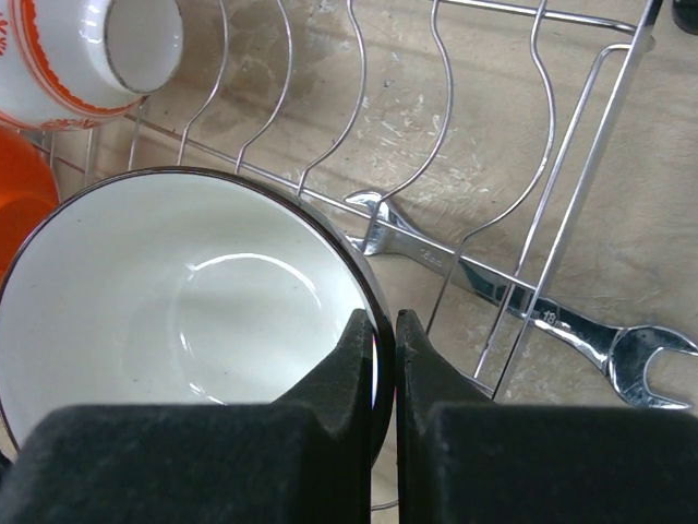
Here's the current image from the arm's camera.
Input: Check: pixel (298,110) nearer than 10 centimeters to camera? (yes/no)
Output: no
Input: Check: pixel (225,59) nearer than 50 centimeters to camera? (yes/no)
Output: yes
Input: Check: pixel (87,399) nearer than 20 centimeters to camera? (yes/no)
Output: yes
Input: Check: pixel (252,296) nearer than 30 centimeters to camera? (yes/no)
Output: yes
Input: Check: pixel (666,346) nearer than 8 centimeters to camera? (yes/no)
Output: no
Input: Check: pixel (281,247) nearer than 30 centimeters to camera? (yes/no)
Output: yes
